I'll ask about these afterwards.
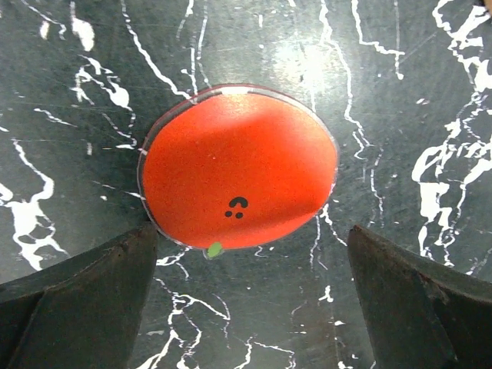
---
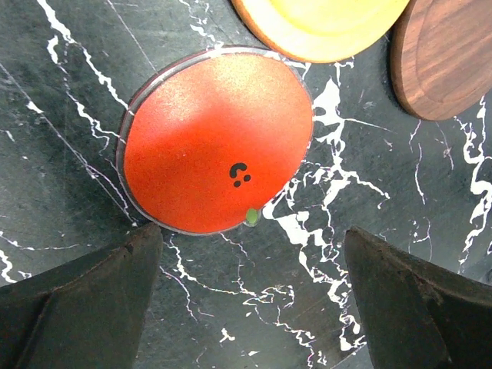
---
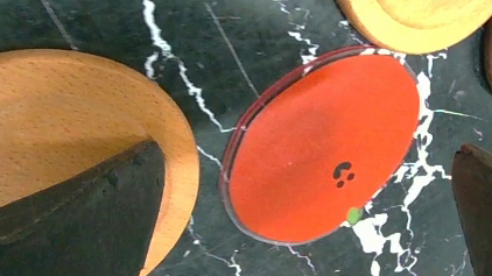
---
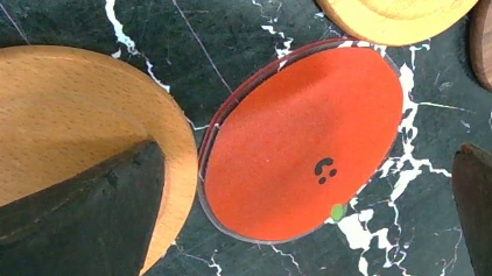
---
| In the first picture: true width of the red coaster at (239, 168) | 84 mm |
